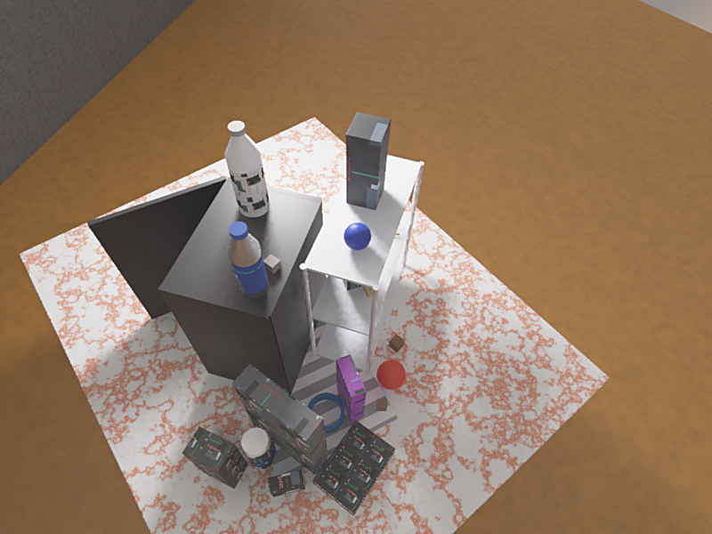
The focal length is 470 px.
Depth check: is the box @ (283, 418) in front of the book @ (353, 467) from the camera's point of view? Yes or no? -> yes
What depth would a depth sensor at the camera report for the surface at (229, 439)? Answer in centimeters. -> I'd say 115.9 cm.
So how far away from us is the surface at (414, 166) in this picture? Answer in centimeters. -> About 112.1 cm.
